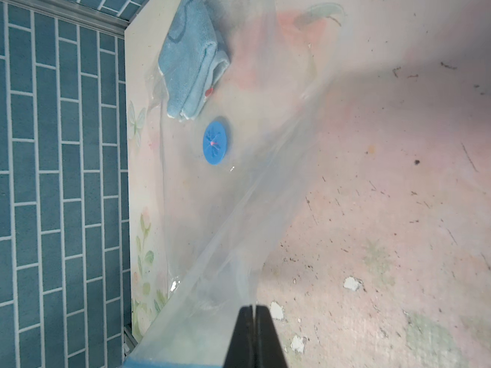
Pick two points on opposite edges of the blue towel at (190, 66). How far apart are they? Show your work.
Actual size: about 15.7 cm
Endpoints: (171, 117), (210, 17)
Apparent size = sqrt((210 - 171)^2 + (117 - 17)^2) = 107 px
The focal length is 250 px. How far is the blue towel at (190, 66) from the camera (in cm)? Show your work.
Distance = focal length * actual size / apparent size = 250 * 15.7 / 107 = 36.7 cm
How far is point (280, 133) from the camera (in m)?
0.266
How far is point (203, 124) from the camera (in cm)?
37.0
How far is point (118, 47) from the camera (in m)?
0.648
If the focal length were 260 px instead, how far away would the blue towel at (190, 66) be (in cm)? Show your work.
Distance = focal length * actual size / apparent size = 260 * 15.7 / 107 = 38.1 cm
